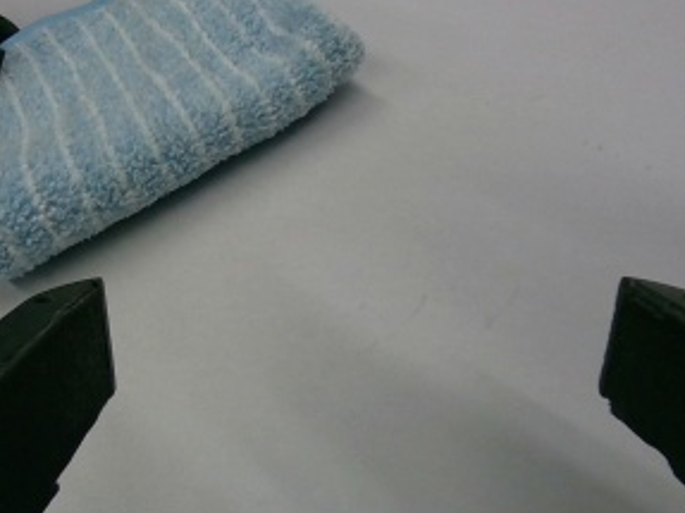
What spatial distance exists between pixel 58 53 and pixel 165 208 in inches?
4.03

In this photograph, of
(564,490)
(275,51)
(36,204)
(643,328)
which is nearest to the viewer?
(643,328)

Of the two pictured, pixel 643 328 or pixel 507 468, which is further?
pixel 507 468

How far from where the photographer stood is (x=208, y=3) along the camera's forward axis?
0.215 m

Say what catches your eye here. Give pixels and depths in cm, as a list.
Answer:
- towel (125, 106): 18.8 cm

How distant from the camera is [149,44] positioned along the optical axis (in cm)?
21.4

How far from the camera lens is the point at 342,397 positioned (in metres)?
0.140

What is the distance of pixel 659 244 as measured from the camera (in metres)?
0.155

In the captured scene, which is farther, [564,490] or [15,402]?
[564,490]

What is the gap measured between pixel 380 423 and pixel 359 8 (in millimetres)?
199

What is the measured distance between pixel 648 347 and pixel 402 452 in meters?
0.067

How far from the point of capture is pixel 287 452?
0.133m

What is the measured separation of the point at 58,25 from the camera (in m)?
0.233

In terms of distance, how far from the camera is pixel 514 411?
0.133 m

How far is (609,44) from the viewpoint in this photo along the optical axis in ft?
0.685

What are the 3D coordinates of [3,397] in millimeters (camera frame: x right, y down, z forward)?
(-42, 17, 61)

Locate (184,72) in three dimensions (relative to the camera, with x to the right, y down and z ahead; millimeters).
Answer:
(-61, -71, 196)

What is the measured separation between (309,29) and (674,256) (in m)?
0.144
